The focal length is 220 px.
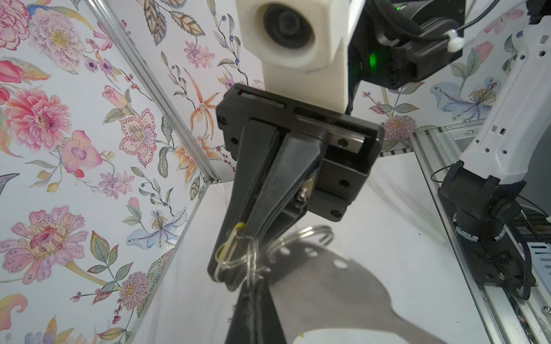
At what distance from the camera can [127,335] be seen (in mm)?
585

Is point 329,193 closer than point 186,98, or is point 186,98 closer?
point 329,193

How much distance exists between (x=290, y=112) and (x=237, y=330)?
10.2cm

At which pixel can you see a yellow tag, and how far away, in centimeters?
(235, 228), 10.8 centimeters

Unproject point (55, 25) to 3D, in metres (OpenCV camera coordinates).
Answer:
(-0.549, -0.342, 0.500)

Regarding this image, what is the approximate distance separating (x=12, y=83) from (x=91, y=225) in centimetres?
33.8

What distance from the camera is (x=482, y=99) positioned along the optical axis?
61.8 cm

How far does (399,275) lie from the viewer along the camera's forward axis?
456 millimetres

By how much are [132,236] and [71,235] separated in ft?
0.517

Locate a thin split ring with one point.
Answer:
(252,265)

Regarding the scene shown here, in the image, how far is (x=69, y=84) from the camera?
52.0 centimetres

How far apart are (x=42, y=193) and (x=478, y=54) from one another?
103.3 centimetres

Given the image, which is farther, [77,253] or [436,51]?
[77,253]

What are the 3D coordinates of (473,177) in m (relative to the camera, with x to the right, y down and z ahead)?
(0.304, 0.008, 0.379)

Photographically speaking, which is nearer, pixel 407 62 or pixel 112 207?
pixel 407 62

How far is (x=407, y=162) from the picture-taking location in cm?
63.5

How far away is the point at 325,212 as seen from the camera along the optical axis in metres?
0.165

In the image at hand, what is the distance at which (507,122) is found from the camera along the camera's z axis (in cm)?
33.0

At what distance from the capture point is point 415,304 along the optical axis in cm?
41.8
